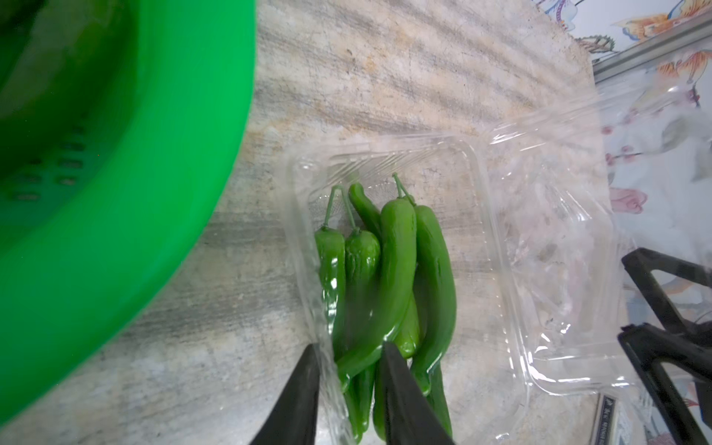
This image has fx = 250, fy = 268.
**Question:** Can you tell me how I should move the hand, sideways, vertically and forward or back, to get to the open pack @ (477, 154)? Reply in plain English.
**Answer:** Should be 12.7 centimetres right, 2.6 centimetres up and 19.0 centimetres forward.

